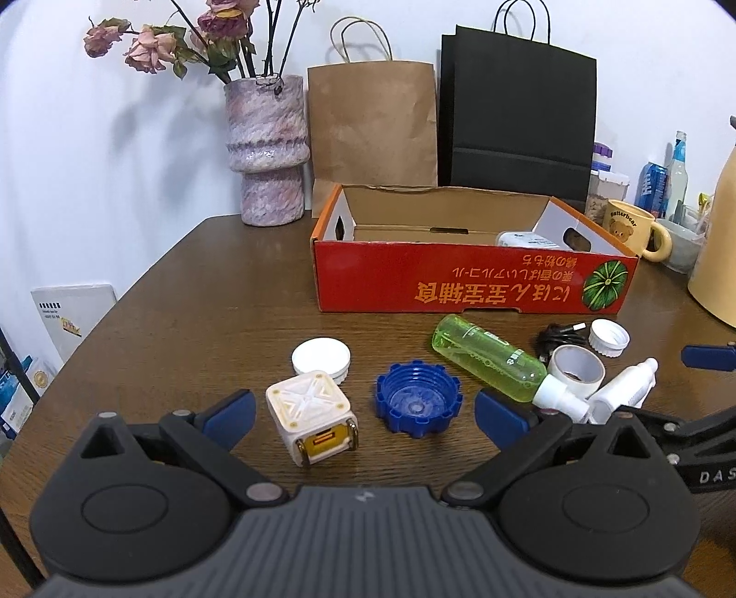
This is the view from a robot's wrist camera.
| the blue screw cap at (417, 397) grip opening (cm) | 5 |
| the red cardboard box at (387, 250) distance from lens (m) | 0.28 |
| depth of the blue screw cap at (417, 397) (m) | 0.21 |
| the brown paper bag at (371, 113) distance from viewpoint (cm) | 48 |
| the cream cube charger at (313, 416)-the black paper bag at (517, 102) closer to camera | cream cube charger |
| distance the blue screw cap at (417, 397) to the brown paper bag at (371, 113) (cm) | 46 |
